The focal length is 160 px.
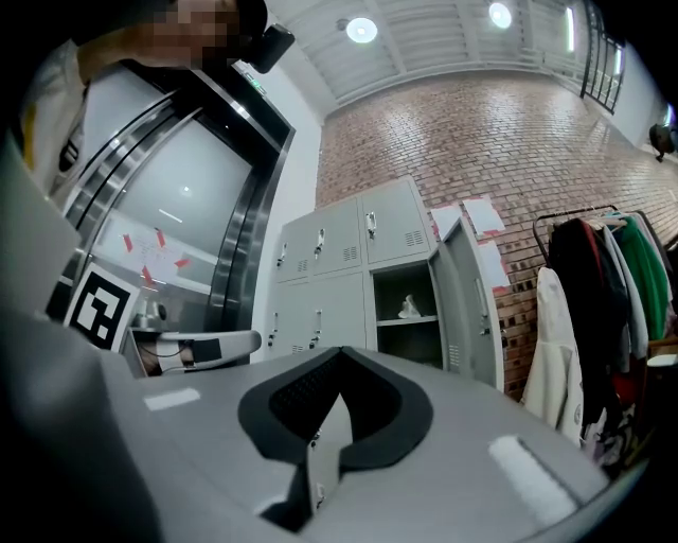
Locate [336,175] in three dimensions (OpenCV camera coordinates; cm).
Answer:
(-5.2, -107.6, 168.3)

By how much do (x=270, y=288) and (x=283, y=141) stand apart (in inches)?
58.90

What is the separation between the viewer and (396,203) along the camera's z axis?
2.309 feet

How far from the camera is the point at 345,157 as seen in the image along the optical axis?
1.714 m

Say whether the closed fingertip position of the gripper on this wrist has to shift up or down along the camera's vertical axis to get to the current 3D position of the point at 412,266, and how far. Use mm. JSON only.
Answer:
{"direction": "up", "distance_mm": 63}

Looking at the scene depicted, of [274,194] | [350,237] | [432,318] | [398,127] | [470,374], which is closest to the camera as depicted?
[470,374]

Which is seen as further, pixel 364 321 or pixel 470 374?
pixel 364 321

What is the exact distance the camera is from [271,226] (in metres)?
1.061

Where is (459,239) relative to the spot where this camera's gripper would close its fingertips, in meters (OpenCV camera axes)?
(0.322, -0.134, 0.260)

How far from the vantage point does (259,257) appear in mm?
911

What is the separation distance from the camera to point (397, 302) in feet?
2.671

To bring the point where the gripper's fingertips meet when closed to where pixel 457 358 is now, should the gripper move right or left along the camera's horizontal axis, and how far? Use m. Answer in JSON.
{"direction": "right", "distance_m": 0.351}

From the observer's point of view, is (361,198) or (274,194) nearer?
(361,198)

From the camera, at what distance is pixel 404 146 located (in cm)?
131.4

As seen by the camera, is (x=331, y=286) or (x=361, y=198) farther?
(x=361, y=198)

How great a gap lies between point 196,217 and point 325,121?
3.218 metres

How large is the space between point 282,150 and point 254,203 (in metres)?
0.661

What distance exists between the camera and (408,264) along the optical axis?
0.603 meters

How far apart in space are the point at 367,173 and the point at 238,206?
1.205 meters

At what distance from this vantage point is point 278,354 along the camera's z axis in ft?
2.476

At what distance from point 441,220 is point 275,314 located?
3.933 feet

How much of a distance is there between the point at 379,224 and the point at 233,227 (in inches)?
38.91

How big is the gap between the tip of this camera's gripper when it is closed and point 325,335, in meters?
0.609

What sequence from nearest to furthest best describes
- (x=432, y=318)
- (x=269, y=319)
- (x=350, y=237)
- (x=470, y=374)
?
(x=470, y=374), (x=432, y=318), (x=350, y=237), (x=269, y=319)

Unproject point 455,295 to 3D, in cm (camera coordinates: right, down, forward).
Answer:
(31.6, 7.2, 38.6)

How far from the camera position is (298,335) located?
2.407ft

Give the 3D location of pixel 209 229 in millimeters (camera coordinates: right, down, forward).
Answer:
(-847, -256, 846)
